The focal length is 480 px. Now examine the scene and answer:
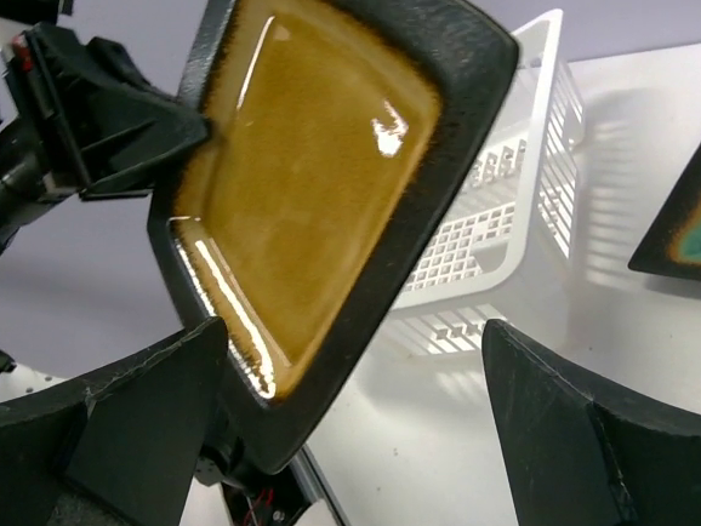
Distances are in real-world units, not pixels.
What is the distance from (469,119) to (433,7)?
4.0 cm

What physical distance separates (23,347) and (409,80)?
80.5cm

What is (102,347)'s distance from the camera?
78.2cm

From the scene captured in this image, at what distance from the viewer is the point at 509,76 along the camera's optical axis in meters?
0.119

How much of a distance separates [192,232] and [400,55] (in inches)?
6.68

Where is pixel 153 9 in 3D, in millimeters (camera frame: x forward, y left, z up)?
(658, 268, 346)

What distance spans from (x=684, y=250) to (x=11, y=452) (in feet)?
1.527

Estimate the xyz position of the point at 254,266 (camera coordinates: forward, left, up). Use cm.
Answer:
(22.8, 4.5, -0.1)

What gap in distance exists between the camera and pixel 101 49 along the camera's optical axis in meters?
0.299

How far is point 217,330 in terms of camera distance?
142 mm

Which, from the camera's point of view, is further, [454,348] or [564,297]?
[454,348]

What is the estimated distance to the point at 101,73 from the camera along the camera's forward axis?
0.284m

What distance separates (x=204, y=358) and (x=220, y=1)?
0.646ft

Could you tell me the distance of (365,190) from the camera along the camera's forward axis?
170mm

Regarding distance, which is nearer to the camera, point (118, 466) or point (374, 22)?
point (118, 466)

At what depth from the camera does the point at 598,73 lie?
2.220 ft

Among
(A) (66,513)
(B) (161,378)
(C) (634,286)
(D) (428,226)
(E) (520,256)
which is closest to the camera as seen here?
(A) (66,513)

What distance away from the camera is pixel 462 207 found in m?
0.681

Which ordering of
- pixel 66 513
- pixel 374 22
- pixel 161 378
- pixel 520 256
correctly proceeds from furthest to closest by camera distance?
pixel 520 256, pixel 374 22, pixel 161 378, pixel 66 513

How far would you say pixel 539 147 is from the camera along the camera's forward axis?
40.8 cm

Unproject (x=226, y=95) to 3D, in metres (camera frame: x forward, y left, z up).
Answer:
(0.255, 0.066, 0.089)

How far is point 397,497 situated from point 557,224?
31.0 centimetres

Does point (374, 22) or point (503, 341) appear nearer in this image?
point (503, 341)
